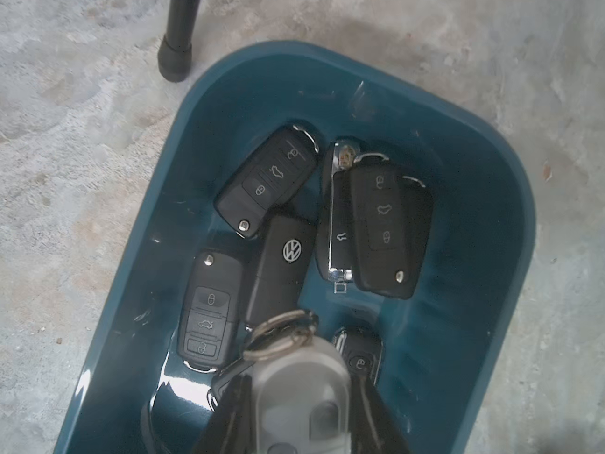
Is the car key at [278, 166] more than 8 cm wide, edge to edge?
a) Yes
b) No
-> b
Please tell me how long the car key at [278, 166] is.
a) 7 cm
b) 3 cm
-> a
